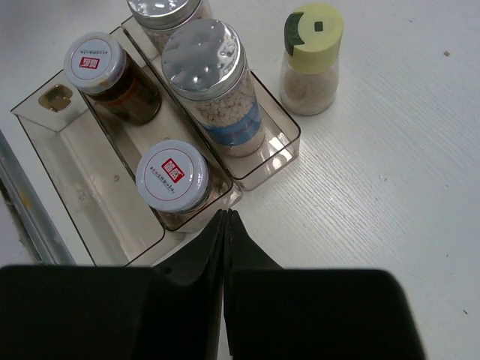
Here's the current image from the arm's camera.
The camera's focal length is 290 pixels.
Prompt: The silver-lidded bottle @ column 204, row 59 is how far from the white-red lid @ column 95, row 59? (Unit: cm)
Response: About 14.9 centimeters.

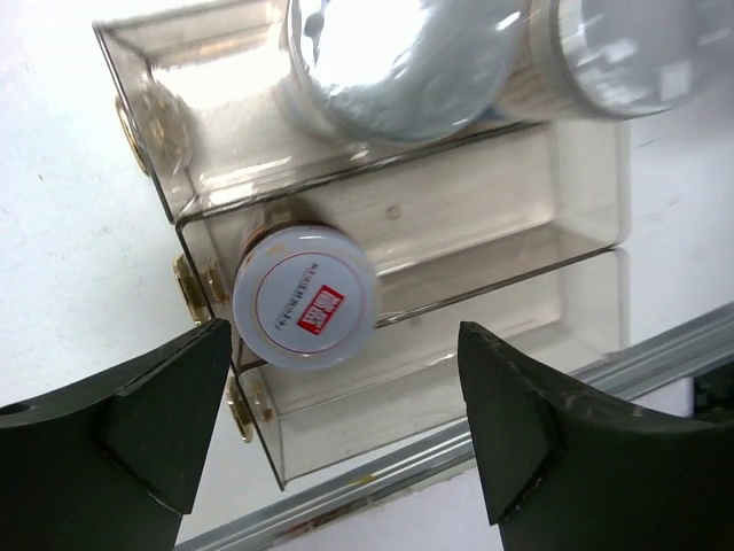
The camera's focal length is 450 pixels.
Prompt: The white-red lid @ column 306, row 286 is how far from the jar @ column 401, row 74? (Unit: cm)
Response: About 9.3 centimeters.

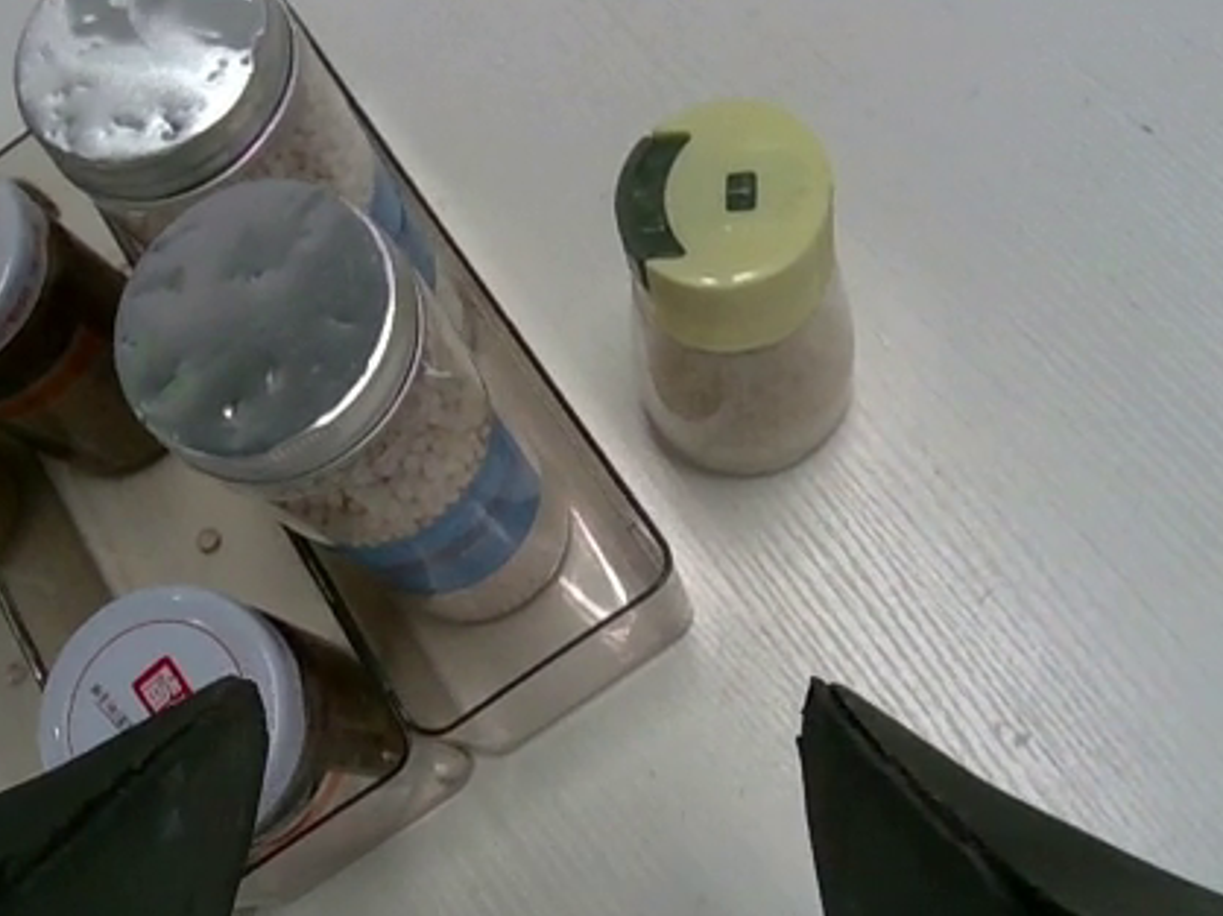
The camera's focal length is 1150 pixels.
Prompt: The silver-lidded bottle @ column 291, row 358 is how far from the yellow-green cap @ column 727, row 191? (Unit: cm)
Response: About 10.3 centimeters.

